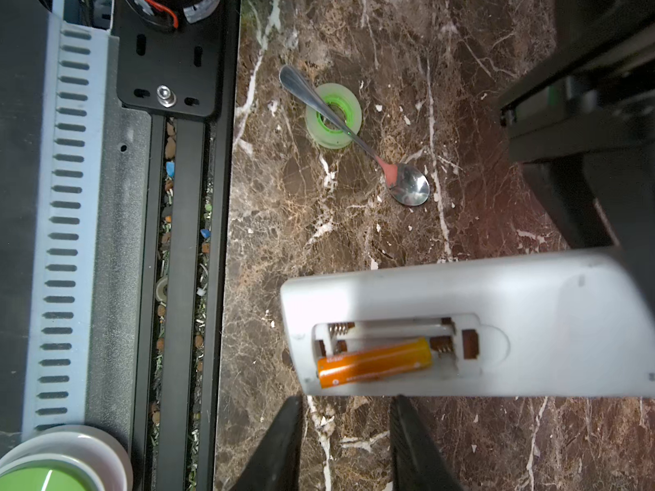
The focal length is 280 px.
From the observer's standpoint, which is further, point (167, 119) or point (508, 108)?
point (167, 119)

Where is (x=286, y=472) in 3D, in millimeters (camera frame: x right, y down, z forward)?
(-10, 53, 67)

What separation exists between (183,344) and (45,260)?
0.368 feet

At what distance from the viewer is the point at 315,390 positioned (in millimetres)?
110

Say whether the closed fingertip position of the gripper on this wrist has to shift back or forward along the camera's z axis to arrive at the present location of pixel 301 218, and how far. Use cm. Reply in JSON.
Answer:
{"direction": "forward", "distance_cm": 16.0}

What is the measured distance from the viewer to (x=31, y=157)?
0.22 m

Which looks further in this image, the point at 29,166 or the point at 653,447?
the point at 653,447

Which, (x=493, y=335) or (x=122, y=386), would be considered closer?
(x=493, y=335)

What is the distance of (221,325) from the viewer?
0.24 meters

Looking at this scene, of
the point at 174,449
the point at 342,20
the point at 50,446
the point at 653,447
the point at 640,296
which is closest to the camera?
the point at 640,296

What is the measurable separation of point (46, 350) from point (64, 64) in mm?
199

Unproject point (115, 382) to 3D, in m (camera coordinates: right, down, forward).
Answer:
(-0.163, 0.099, 0.220)

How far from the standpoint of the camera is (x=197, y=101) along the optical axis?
23.5cm

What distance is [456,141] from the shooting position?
0.28 meters

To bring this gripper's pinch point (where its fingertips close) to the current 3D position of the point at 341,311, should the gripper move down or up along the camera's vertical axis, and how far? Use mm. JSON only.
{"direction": "up", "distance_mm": 30}

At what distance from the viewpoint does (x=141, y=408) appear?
224mm

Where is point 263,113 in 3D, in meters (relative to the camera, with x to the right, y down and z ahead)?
(-0.056, -0.109, 0.250)

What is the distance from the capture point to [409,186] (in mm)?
248

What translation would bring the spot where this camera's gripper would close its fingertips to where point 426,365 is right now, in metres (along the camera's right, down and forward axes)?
(0.032, -0.011, 0.007)

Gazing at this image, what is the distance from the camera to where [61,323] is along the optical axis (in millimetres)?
216

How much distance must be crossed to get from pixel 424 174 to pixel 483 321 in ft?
0.70

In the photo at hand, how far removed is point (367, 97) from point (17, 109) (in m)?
0.27

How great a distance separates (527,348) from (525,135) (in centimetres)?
7.0

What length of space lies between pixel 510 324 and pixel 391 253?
0.594 feet

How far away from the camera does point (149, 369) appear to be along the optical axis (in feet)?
0.75

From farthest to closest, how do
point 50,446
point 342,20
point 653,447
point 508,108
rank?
point 653,447 > point 342,20 > point 50,446 > point 508,108

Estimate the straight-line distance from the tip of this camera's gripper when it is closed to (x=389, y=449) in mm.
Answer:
220
